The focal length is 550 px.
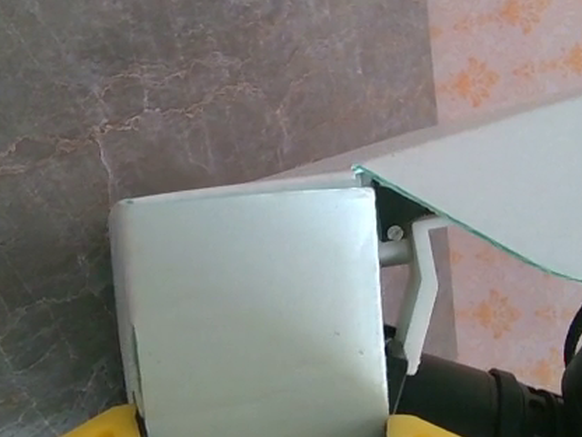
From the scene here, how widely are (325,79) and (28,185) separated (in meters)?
0.260

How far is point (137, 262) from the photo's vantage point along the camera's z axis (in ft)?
0.265

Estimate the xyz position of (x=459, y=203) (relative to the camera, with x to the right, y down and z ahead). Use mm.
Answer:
(32, -3, 107)

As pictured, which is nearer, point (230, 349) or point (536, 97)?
point (230, 349)

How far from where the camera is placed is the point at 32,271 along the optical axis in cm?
19.0

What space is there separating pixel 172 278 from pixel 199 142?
0.202 meters

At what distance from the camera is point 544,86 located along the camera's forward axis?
2.115 ft

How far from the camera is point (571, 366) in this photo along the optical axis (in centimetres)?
18.4

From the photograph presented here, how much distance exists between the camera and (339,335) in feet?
0.288

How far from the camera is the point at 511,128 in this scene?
12.5 centimetres

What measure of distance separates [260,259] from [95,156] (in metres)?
0.157

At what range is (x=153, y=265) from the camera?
0.081m

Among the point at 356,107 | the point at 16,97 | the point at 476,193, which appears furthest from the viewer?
the point at 356,107

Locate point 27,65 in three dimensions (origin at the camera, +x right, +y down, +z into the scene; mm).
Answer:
(-96, -56, 196)

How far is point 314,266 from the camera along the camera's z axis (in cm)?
8.7

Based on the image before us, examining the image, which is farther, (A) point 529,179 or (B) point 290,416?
(A) point 529,179

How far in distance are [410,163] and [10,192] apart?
0.142 meters

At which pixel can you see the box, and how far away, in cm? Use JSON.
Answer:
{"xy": [253, 325], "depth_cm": 8.5}
